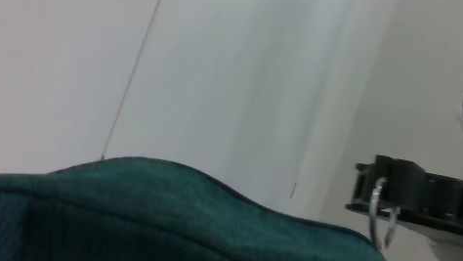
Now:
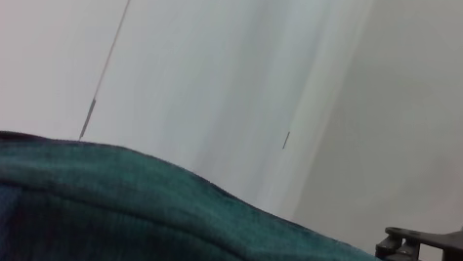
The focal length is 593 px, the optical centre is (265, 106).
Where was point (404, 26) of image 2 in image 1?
[409, 72]
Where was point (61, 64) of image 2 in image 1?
[73, 120]
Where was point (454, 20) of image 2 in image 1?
[458, 65]
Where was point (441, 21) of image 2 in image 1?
[446, 67]
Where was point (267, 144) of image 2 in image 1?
[275, 192]
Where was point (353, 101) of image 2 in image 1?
[360, 147]
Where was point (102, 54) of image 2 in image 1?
[113, 109]
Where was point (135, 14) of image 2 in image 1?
[145, 70]
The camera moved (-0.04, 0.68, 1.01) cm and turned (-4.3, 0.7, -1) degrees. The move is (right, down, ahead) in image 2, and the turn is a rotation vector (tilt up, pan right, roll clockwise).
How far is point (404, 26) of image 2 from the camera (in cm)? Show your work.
Same point in image 1: (409, 72)
Lens distortion: small
Without the rotation = (409, 72) rotated by (4.3, -0.7, 1) degrees = (403, 30)
Shift in y = 30 - 26 = 4 px, too small to triangulate
Estimated depth ≈ 141.2 cm
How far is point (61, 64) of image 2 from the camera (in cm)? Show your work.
Same point in image 1: (73, 120)
Lens distortion: small
Without the rotation = (73, 120) rotated by (4.3, -0.7, 1) degrees = (65, 72)
Shift in y = 72 - 64 = 8 px, too small to triangulate
Estimated depth ≈ 52.1 cm
